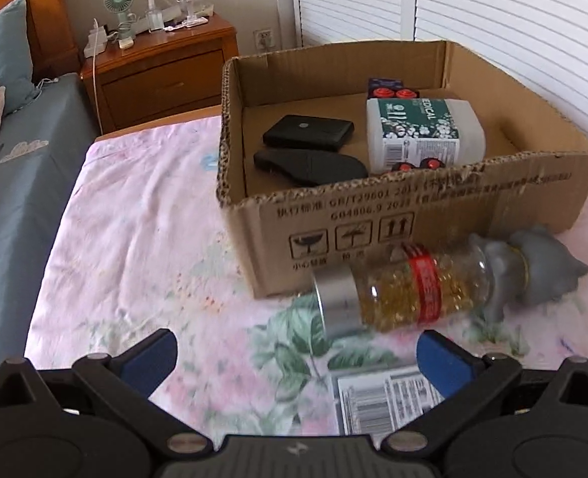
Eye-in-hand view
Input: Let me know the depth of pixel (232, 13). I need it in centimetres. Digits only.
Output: 127.9
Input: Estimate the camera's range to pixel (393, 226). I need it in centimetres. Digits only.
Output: 19.7
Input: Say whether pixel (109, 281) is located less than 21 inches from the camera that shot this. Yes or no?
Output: Yes.
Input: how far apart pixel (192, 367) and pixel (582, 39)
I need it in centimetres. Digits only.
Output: 60.9
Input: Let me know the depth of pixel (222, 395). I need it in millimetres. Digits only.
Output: 186
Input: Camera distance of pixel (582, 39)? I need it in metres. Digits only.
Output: 0.354
